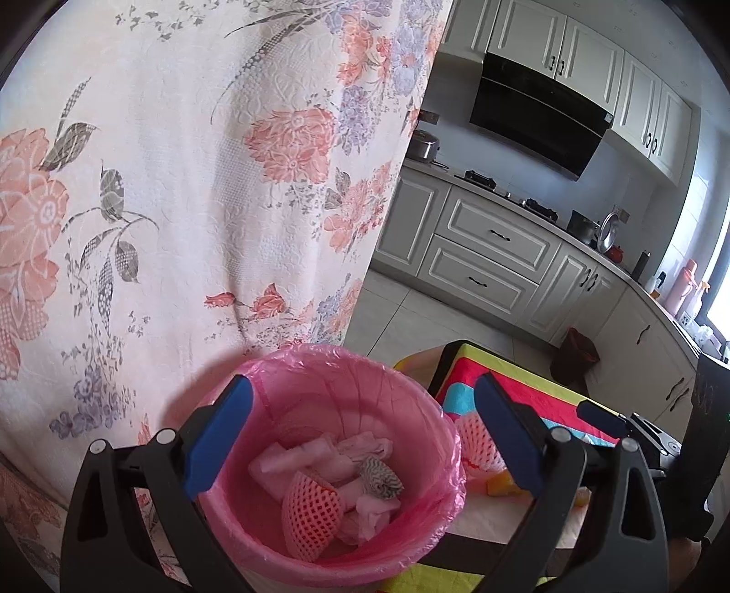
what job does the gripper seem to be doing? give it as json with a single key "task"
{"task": "putting rubbish into, or taking it out of, a pink lined bin"}
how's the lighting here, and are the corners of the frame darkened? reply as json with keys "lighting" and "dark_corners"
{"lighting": "indoor daylight, brightest near the window on the right", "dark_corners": true}
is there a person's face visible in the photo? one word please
no
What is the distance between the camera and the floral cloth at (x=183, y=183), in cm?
~14.2 cm
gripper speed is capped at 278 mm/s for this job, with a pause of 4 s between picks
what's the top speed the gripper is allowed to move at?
278 mm/s
